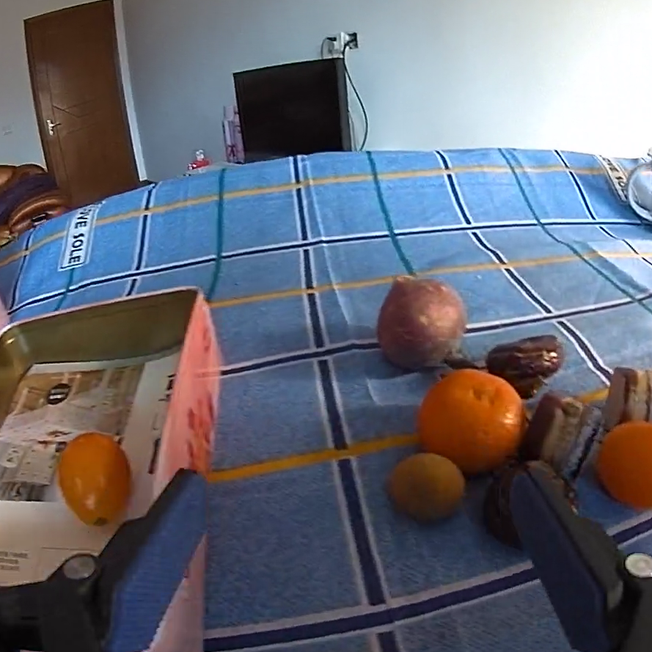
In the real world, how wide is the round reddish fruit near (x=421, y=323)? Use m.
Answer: About 0.045m.
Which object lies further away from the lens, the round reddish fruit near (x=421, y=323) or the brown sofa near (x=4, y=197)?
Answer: The brown sofa is the farther one.
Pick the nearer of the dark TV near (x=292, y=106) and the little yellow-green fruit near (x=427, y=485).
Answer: The little yellow-green fruit is closer to the camera.
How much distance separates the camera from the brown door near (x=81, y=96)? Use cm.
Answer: About 299.6cm.
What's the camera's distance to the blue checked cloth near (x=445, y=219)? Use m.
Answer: 0.408m or so.
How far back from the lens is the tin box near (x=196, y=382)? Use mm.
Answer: The camera is 196mm from the tin box near (x=196, y=382).
